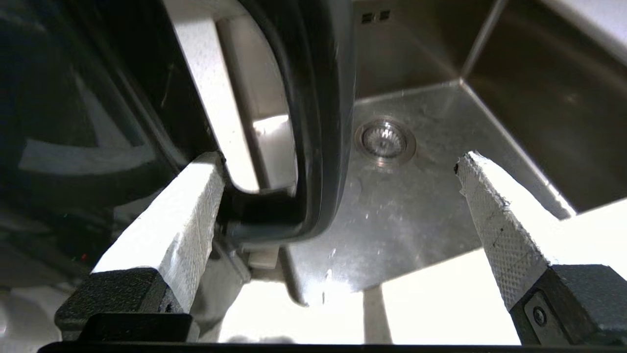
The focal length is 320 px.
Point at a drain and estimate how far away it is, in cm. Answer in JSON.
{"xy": [384, 138], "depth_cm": 61.4}
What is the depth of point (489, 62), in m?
0.624
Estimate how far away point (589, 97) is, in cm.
46.9
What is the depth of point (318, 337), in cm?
21.7
